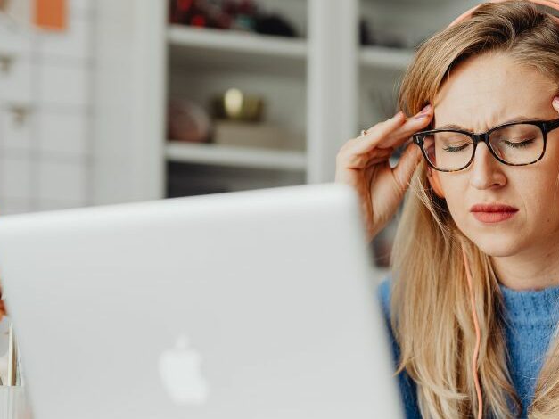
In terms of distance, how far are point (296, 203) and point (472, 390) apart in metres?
0.82

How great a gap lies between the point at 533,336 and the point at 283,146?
5.08 feet

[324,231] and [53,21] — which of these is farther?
[53,21]

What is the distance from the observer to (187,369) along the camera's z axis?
28.9 inches

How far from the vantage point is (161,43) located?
266cm

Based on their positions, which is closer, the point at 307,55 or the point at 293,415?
the point at 293,415

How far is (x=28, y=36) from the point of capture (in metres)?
2.75

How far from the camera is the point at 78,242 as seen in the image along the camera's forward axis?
76 cm

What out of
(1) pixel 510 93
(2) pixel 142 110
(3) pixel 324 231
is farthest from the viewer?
(2) pixel 142 110

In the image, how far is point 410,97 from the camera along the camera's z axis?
1429 millimetres

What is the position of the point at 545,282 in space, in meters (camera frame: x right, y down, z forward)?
(0.42, 0.12, 1.41)

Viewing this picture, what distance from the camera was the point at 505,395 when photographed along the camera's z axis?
1.36 metres

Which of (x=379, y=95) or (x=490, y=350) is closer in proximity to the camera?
(x=490, y=350)

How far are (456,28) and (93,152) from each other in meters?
1.65

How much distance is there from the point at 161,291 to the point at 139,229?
2.1 inches

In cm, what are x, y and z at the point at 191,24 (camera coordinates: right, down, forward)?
(-27, -56, 274)

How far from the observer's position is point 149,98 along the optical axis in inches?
104

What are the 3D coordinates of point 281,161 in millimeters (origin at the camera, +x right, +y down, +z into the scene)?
(6, -145, 2742)

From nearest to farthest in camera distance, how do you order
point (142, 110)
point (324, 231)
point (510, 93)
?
1. point (324, 231)
2. point (510, 93)
3. point (142, 110)

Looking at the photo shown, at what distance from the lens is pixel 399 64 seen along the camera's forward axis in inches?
112

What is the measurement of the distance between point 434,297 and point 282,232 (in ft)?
2.81

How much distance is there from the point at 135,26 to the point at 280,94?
52 centimetres

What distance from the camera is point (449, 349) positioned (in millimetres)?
1411
